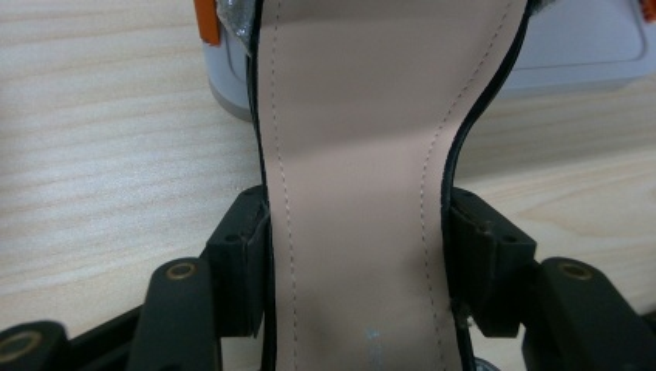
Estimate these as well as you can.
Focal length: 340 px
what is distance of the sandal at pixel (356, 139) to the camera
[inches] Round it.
Approximately 3 inches.
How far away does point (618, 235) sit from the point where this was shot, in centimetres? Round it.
Approximately 17 centimetres.
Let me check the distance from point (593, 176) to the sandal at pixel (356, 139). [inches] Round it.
Approximately 6 inches.
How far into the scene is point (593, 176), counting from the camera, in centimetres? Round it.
Approximately 18 centimetres.
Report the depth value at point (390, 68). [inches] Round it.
Approximately 3 inches.
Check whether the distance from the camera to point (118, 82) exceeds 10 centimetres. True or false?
True.
